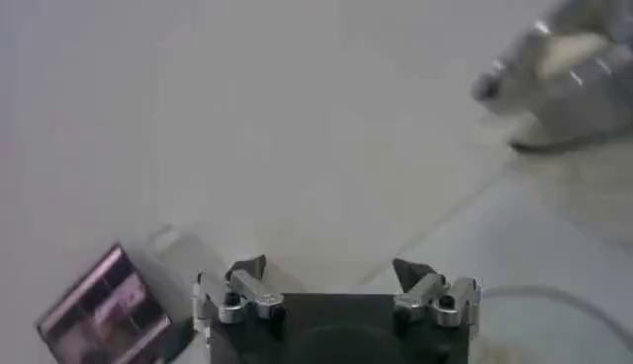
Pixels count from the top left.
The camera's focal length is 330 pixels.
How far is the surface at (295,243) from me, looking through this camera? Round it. Depth: 0.76 meters.
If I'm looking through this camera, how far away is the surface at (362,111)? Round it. 0.68 meters, roughly.
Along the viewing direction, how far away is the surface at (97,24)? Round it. Maybe 0.70 meters.
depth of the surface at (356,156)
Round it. Close to 0.70 meters.
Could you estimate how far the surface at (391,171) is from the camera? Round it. Roughly 0.70 meters from the viewpoint.
